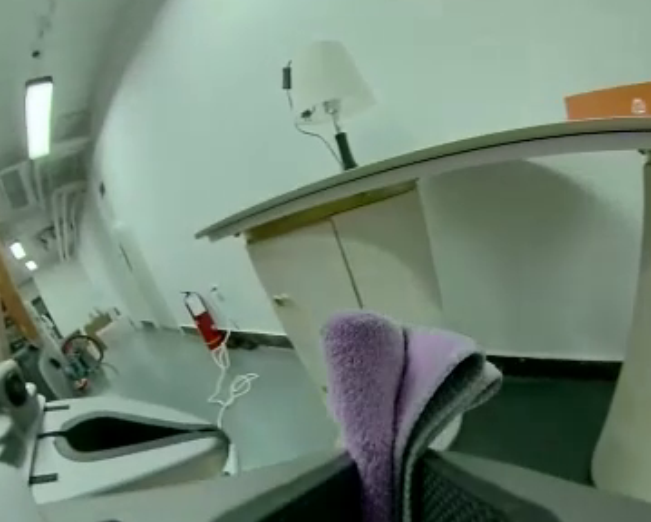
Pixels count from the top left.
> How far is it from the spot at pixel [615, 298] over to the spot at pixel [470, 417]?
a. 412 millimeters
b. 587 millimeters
b.
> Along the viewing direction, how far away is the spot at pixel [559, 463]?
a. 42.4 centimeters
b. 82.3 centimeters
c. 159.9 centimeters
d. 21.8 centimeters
a.
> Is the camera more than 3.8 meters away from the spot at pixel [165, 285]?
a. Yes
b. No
b.
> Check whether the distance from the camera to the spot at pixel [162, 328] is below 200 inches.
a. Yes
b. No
a.
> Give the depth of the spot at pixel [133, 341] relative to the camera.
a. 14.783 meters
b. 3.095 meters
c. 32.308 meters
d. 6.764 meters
b.
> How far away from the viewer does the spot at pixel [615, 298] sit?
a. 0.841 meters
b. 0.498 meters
b.
